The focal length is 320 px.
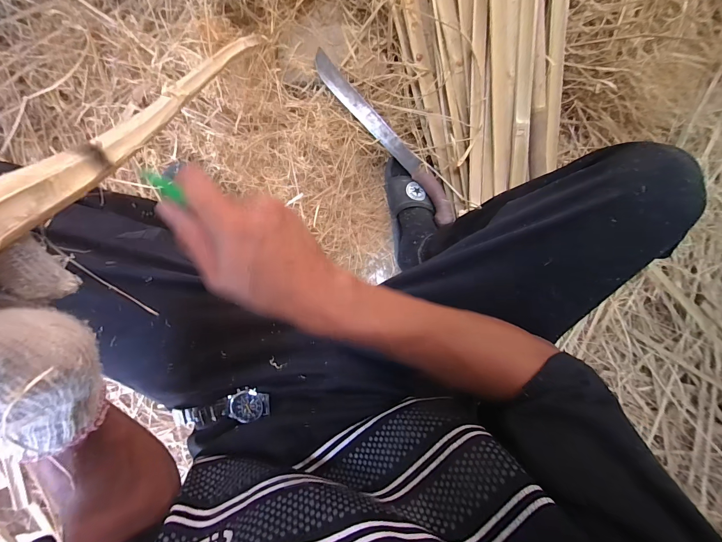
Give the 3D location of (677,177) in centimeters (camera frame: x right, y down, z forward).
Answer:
(25.9, -7.6, 26.3)

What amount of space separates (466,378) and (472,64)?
568 mm

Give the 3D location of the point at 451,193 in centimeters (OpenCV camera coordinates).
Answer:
(18.4, -15.8, 65.1)

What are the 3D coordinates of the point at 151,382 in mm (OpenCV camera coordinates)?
(-219, 116, 335)

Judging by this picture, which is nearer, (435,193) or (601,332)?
(435,193)

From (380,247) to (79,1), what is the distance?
0.727 m

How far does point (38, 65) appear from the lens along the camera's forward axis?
0.615m

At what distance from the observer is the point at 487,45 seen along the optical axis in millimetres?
566

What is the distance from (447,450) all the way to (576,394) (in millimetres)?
111

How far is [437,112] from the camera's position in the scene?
2.033 feet

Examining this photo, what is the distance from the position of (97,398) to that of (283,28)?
67.0 cm

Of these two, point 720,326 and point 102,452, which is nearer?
point 102,452

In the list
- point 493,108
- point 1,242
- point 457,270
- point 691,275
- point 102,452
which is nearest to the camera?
point 1,242

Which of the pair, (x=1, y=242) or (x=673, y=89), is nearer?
(x=1, y=242)

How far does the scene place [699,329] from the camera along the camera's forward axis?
0.771m

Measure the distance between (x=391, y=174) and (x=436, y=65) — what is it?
0.212 meters

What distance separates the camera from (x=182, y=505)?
26.2 centimetres

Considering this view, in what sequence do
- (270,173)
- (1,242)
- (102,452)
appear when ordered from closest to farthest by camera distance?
1. (1,242)
2. (102,452)
3. (270,173)

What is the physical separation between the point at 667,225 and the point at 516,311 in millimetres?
139

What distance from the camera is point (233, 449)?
334 millimetres

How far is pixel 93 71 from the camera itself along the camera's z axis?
62.8 centimetres

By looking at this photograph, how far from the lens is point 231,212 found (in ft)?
0.659

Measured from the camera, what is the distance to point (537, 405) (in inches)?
9.95
